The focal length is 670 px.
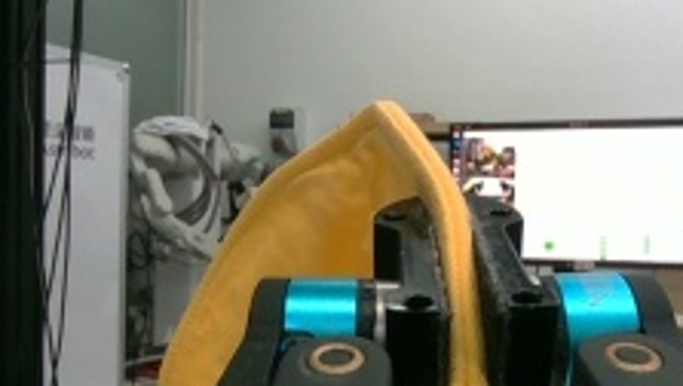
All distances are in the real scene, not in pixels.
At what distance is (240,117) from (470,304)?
12.546 ft

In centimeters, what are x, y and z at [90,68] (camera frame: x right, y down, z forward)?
(-84.8, -41.8, 232.4)

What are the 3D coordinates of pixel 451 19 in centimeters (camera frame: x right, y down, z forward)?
(54.1, -83.9, 326.5)

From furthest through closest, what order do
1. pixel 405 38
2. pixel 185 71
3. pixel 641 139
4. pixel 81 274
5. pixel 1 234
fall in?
1. pixel 185 71
2. pixel 405 38
3. pixel 81 274
4. pixel 641 139
5. pixel 1 234

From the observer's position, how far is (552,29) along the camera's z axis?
3.031 meters

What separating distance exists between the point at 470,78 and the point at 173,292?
171.9cm

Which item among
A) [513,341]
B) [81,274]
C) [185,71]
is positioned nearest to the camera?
[513,341]

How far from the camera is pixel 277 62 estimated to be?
3.738 metres

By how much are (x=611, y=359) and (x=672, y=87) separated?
3.086 metres

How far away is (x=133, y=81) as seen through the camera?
358.5cm

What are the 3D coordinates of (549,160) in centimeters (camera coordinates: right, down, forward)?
(52.8, -8.0, 166.6)

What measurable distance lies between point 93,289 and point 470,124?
1.468 m

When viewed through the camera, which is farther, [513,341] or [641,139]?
[641,139]

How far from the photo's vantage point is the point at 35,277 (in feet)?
4.408

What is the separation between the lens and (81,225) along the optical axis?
2.324m

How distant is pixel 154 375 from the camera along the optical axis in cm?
282.7

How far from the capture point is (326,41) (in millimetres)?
3595

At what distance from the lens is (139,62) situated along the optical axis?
11.918ft

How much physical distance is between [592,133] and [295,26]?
7.717 feet

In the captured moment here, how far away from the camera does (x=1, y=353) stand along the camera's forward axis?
1322mm

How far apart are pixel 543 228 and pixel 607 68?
1545 mm

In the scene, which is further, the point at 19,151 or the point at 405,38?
the point at 405,38

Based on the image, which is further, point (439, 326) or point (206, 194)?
point (206, 194)
